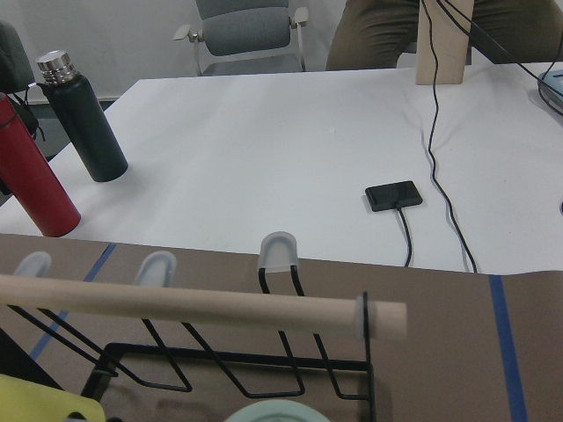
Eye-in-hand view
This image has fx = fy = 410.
With respect to the wooden dowel at x=188, y=305, the red bottle at x=26, y=173 is positioned to the left in the frame.
The black bottle at x=67, y=90, as compared with the wooden dowel at x=188, y=305, is found further to the left in the image.
In this shot, the vertical image direction of the red bottle at x=26, y=173 with respect to the black bottle at x=67, y=90 is down.
toward the wooden dowel at x=188, y=305, the camera-relative depth direction for the black bottle at x=67, y=90: closer
